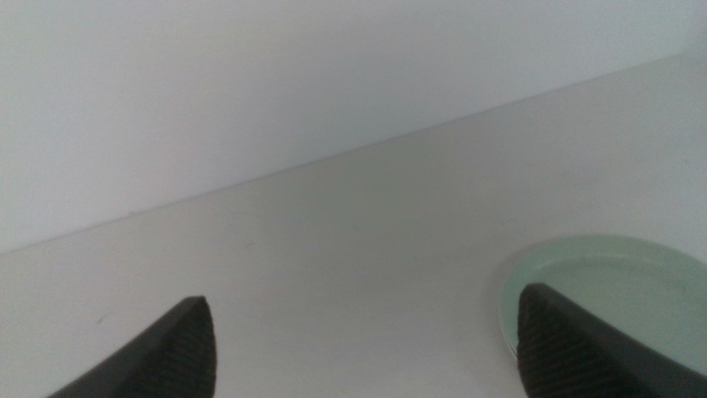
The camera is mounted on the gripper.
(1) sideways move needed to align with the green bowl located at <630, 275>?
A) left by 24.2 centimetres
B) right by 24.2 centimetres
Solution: B) right by 24.2 centimetres
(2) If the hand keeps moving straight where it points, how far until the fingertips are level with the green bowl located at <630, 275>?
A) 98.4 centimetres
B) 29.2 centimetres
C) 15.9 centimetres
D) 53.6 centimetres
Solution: B) 29.2 centimetres
